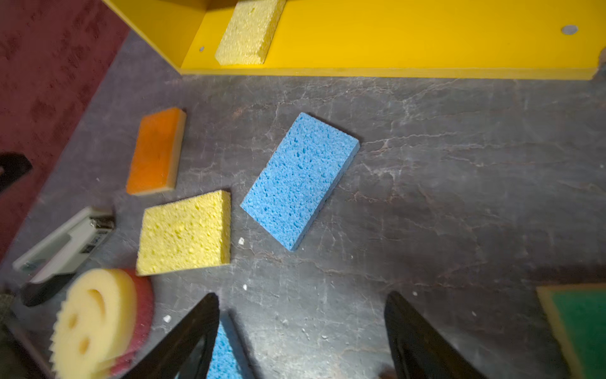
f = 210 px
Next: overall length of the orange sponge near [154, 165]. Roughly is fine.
5 inches
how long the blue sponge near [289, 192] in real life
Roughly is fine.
5 inches
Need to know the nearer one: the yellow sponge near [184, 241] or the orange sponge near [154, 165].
the yellow sponge
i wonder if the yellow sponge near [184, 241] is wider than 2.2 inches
yes
